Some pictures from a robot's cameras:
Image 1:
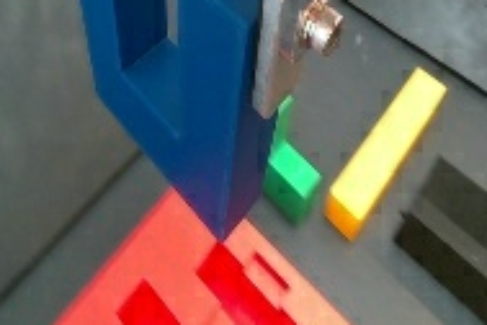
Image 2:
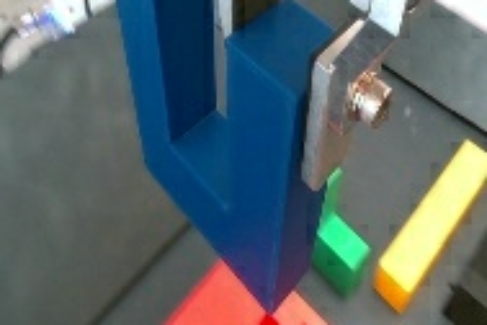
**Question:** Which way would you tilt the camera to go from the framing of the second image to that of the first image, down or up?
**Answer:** Down

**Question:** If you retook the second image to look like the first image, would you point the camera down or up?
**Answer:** Down

